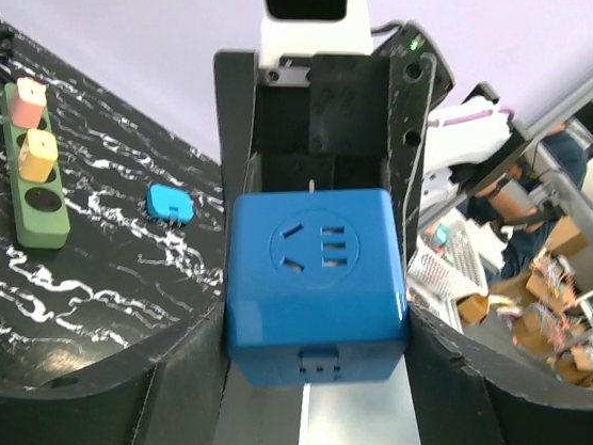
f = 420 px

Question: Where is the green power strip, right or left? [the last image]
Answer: left

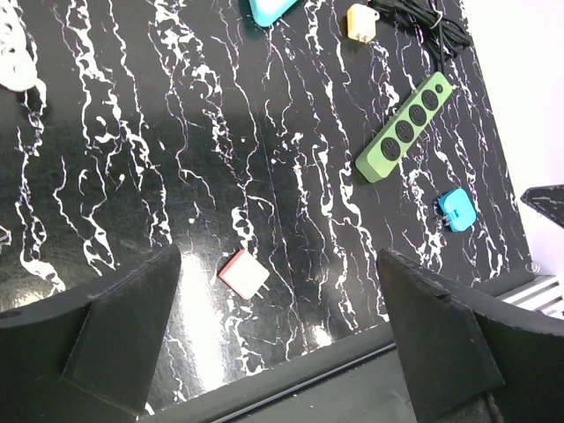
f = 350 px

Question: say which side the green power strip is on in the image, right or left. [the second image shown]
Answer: right

